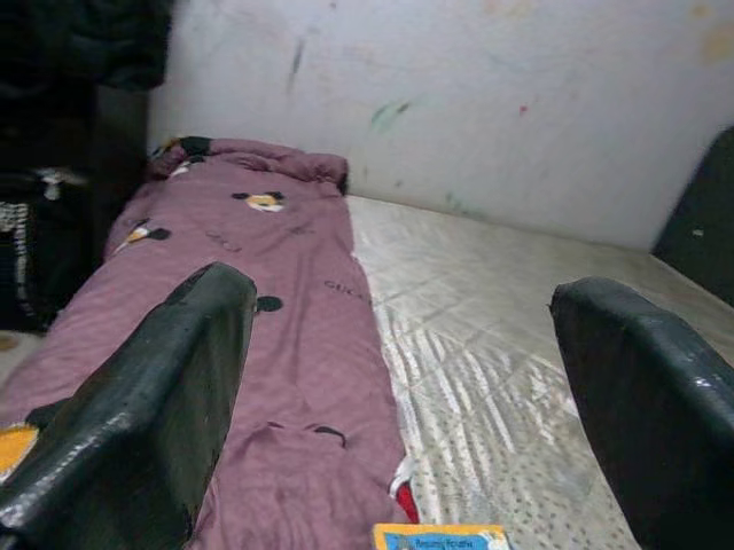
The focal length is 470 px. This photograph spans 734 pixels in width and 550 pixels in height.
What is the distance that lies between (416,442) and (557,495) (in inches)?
7.64

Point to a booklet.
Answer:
(442, 536)

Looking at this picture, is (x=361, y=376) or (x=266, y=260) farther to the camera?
(x=266, y=260)

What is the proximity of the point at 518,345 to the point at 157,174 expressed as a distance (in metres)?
1.047

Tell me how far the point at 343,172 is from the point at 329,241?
0.384m

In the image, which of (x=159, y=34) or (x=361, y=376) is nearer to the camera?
(x=361, y=376)

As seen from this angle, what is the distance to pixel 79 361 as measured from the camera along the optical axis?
0.574 m

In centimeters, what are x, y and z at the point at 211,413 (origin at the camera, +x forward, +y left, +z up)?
(7.8, 2.6, -2.4)

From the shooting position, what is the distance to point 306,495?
17.83 inches

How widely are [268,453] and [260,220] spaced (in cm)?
65.0

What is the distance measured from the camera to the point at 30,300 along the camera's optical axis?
108.1cm

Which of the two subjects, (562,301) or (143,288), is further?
(143,288)

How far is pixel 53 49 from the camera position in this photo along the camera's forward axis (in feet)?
2.890

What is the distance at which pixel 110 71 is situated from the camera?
0.940 m

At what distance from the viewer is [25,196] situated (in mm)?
1014

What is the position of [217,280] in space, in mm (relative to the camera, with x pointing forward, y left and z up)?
(87, 28, -2)

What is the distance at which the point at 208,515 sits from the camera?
408 millimetres

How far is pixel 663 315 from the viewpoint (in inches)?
2.94
